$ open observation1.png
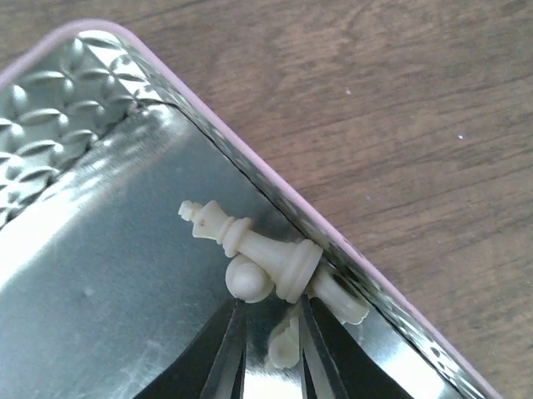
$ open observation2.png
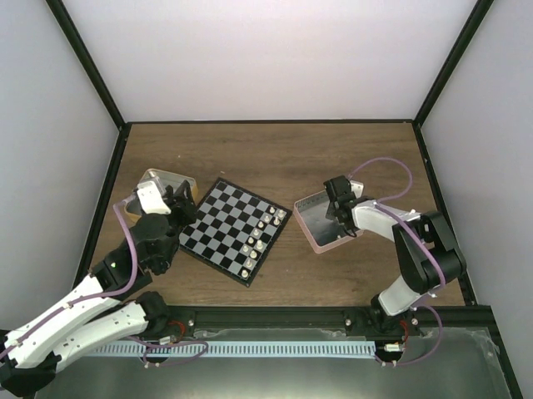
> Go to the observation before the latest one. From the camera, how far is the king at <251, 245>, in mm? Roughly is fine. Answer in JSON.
{"answer_mm": 100}
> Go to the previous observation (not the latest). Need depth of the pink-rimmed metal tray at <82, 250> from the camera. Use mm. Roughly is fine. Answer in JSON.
{"answer_mm": 112}
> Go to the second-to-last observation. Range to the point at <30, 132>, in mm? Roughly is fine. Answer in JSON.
{"answer_mm": 88}
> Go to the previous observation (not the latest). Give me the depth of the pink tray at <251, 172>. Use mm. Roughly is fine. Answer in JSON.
{"answer_mm": 106}
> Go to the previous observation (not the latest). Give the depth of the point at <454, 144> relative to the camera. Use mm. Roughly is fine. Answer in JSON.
{"answer_mm": 120}
